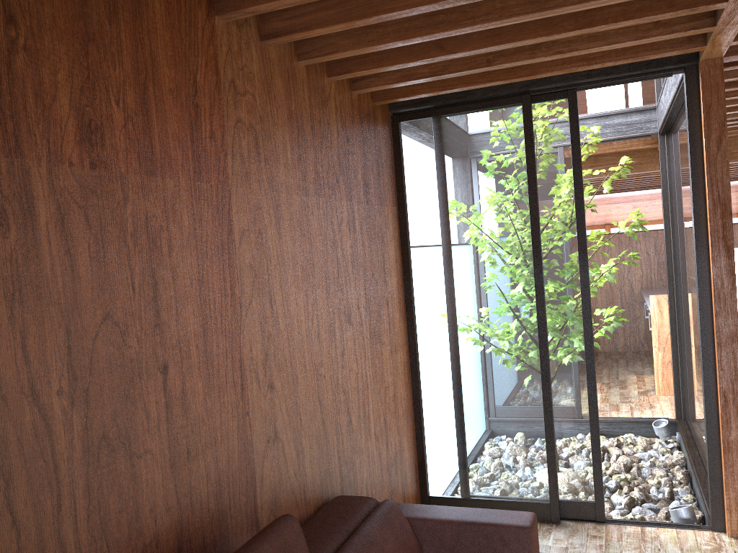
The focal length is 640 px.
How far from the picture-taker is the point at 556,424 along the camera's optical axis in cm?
343

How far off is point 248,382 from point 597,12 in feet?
6.10

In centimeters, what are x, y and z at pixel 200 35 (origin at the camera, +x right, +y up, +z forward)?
(-54, 74, 193)

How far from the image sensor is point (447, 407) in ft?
11.8

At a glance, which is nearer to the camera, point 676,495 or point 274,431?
point 274,431

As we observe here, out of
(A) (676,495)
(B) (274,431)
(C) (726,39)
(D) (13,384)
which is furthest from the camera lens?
(A) (676,495)

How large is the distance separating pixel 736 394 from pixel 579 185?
4.14 ft

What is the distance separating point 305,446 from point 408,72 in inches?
68.3

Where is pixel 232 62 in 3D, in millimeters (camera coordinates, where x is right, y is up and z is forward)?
(-481, 714, 2092)

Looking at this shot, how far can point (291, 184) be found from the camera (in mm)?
2423

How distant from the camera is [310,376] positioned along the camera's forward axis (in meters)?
2.47

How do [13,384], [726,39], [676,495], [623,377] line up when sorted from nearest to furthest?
1. [13,384]
2. [726,39]
3. [676,495]
4. [623,377]

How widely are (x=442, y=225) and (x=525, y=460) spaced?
53.3 inches

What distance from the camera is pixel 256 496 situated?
81.3 inches

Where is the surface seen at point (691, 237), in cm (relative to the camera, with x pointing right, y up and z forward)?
(190, 26, 390)

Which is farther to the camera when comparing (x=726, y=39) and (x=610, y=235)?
(x=610, y=235)

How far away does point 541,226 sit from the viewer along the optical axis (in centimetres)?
339

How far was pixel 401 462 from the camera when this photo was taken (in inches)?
134

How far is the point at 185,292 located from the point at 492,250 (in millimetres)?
2023

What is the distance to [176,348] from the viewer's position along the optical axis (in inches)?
68.6

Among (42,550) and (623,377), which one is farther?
(623,377)

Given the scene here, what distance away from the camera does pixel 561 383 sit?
3.41 meters

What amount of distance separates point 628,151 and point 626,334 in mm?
2948
